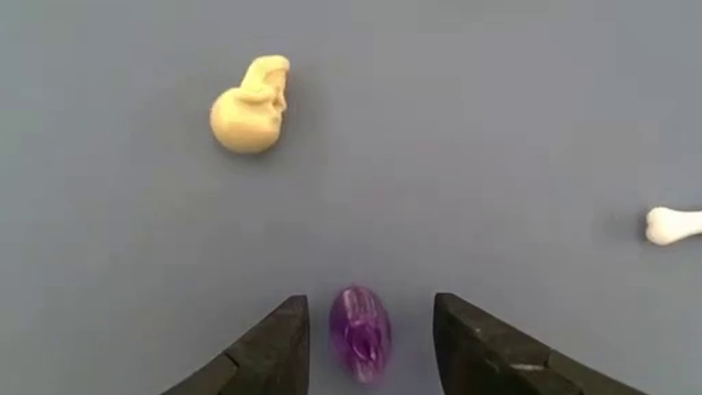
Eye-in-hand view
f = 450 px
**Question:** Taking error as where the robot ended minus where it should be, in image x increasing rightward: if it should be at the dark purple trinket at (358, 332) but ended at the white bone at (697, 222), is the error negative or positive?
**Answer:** positive

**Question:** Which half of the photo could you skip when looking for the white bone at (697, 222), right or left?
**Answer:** left

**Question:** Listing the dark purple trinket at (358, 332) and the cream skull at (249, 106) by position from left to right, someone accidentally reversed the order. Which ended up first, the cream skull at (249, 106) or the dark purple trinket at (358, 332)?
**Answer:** the dark purple trinket

